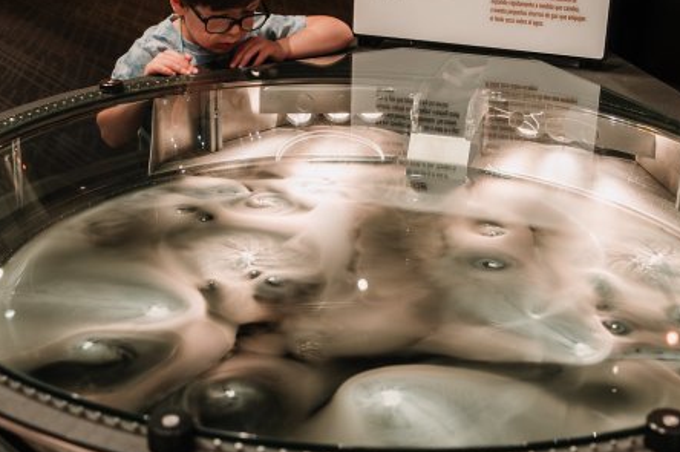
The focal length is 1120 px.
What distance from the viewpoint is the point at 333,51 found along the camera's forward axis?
2.12m

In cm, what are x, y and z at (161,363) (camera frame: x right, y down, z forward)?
(-19, 15, 122)

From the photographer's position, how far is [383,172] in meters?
1.71

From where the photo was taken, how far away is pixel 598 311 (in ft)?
4.41

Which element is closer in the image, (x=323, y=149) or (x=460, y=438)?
(x=460, y=438)

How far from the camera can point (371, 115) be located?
1.82 m

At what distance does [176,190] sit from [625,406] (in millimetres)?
777

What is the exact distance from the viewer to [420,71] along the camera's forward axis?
196cm

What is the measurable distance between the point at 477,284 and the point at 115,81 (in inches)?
28.3

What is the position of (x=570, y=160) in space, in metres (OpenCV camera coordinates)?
(0.34, -0.10, 1.69)

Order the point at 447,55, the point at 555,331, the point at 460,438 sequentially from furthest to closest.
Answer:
the point at 447,55, the point at 555,331, the point at 460,438

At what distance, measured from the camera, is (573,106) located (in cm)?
178

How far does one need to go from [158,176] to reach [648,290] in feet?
2.44

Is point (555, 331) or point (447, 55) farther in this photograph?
point (447, 55)

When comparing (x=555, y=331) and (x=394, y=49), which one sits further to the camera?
(x=394, y=49)

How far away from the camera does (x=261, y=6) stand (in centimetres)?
214

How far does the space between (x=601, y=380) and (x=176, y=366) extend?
1.48 ft

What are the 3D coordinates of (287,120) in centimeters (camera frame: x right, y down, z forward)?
(-9, -17, 183)

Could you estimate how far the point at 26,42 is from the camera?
18.8ft

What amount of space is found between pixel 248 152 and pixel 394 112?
0.81 ft

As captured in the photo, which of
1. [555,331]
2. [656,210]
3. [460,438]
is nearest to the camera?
[460,438]

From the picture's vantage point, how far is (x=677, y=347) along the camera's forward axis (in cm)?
127

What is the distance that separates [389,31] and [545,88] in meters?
0.42
